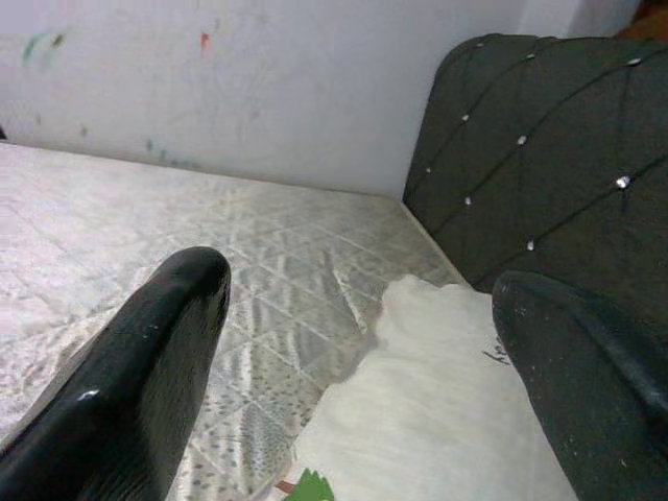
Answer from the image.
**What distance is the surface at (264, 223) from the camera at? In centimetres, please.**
~110 centimetres

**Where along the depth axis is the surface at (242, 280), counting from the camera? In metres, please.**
~0.85 metres

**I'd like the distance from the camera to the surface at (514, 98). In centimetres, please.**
~92 centimetres

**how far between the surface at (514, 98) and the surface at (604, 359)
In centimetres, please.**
~98 centimetres

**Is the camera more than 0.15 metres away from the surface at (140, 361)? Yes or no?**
No

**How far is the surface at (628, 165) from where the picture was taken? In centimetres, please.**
~64 centimetres

